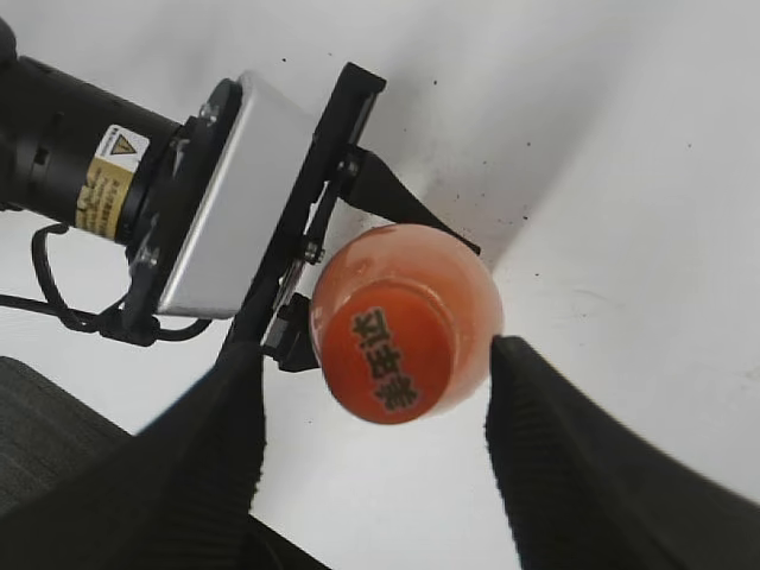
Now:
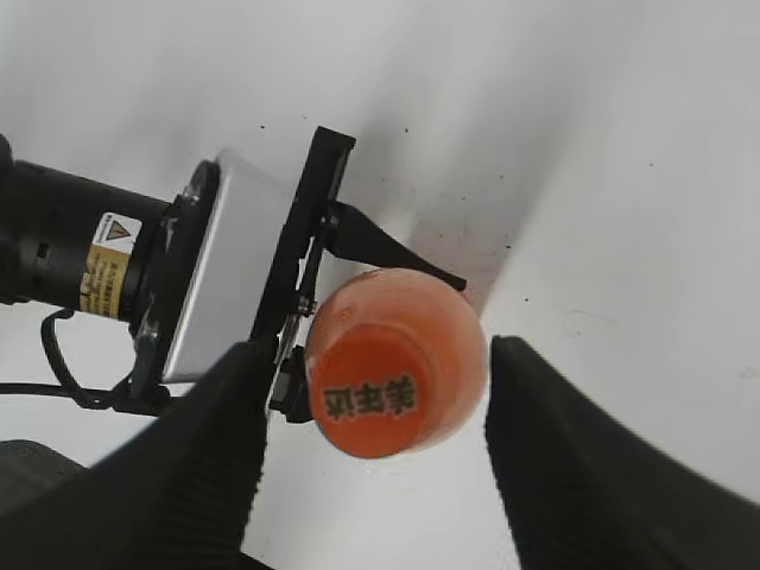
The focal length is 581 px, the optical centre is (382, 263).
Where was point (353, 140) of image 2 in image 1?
[383, 83]
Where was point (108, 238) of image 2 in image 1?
[112, 152]
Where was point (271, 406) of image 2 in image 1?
[264, 353]
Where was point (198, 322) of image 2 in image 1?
[202, 254]
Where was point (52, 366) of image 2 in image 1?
[40, 282]
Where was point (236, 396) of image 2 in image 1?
on the gripper
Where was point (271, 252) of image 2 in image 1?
[287, 189]
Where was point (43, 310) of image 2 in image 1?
[35, 222]
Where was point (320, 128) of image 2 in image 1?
[349, 65]
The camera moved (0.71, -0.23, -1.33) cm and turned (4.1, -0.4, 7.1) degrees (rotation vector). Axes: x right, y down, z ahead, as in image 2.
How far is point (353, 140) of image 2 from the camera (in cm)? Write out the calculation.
Same point in image 1: (383, 83)
Lens distortion: small
Corrected for the turn = (383, 83) rotated by (-4.1, 0.4, -7.1) degrees = (368, 129)
Parallax in x = 368 - 353 = 15 px
Pixels from centre = 368 - 382 = -14 px
Depth = (focal length * move right - pixels from centre * move ahead) / parallax = (581 * 0.71 - (-14) * (-1.33)) / 15 = (412.51 - 18.62) / 15 = 393.89 / 15 = 26.3 cm
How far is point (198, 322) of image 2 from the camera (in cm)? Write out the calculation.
Same point in image 1: (202, 254)
Lens distortion: small
Corrected for the turn = (202, 254) rotated by (-4.1, 0.4, -7.1) degrees = (209, 318)
Parallax in x = 209 - 198 = 11 px
Pixels from centre = 209 - 382 = -173 px
Depth = (focal length * move right - pixels from centre * move ahead) / parallax = (581 * 0.71 - (-173) * (-1.33)) / 11 = (412.51 - 230.09) / 11 = 182.42 / 11 = 16.6 cm
